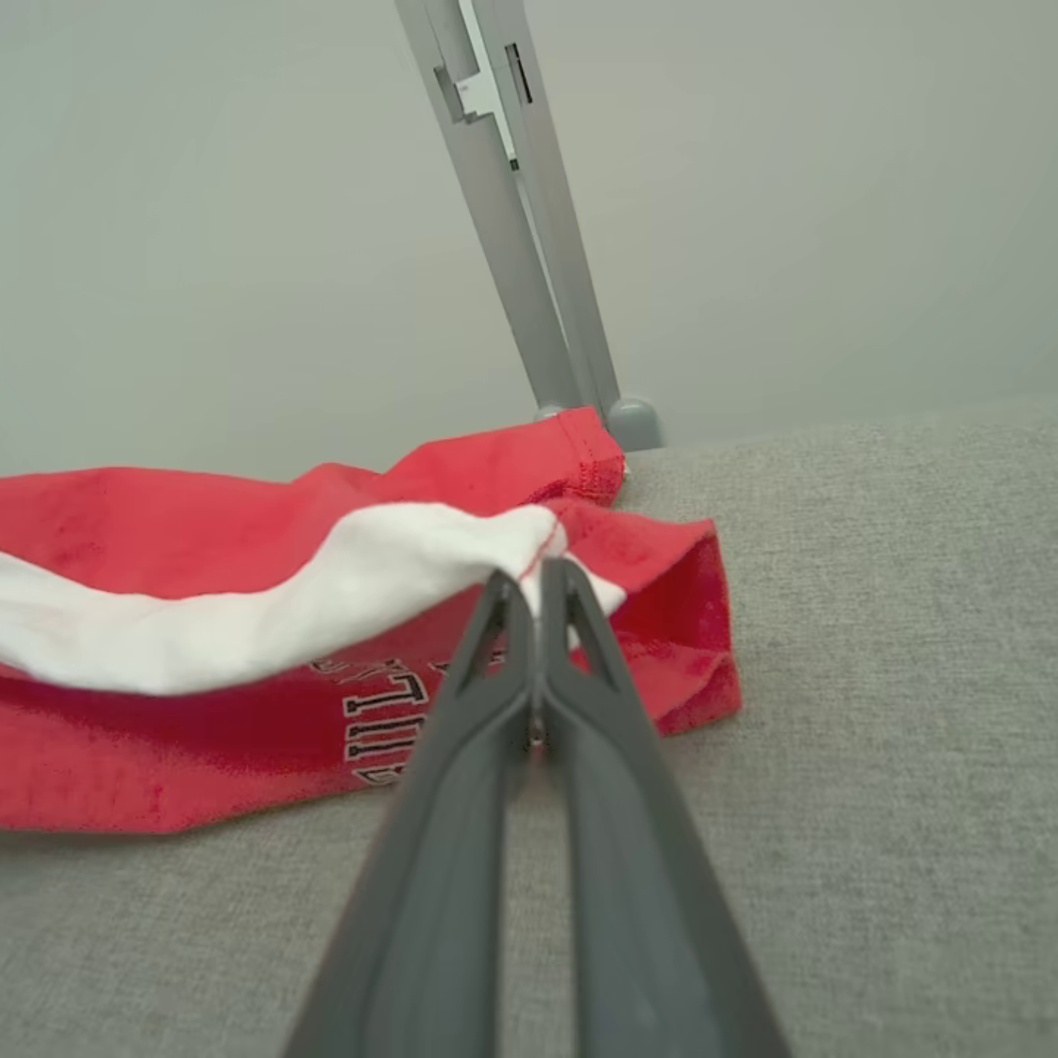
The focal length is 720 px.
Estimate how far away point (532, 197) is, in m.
0.512
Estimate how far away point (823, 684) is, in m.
0.178
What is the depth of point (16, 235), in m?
0.645
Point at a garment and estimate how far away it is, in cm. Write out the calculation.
Position in the image: (12, 735)
Edge pixels: (135, 469), (175, 831)
Apparent size = sqrt((175 - 135)^2 + (831 - 469)^2) = 364 px
Real size: about 10.4 cm
Depth = focal length * real size / apparent size = 720 * 10.4 / 364 = 20.6 cm
